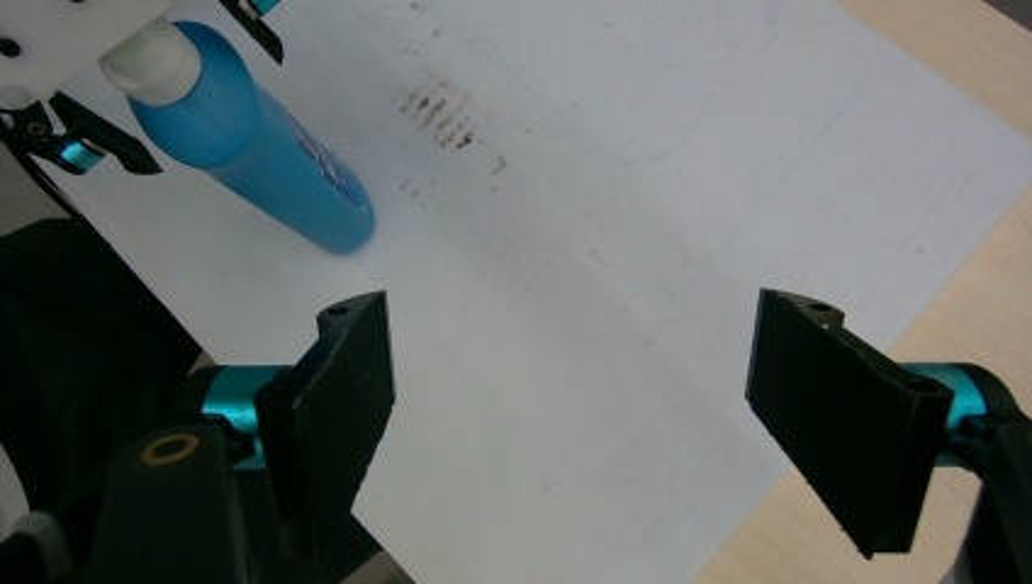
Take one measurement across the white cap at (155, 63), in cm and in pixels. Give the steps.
Real size: about 3.1 cm
Endpoints: (128, 92), (184, 35)
Apparent size = sqrt((184 - 128)^2 + (92 - 35)^2) = 80 px
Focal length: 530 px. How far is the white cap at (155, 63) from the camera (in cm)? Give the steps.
Distance from the camera = focal length * real size / apparent size = 530 * 3.1 / 80 = 20.5 cm
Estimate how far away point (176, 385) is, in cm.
43.0
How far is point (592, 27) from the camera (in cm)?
40.4
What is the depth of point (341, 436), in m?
0.08
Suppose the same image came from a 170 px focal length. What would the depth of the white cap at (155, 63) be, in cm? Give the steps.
Distance from the camera = focal length * real size / apparent size = 170 * 3.1 / 80 = 6.6 cm
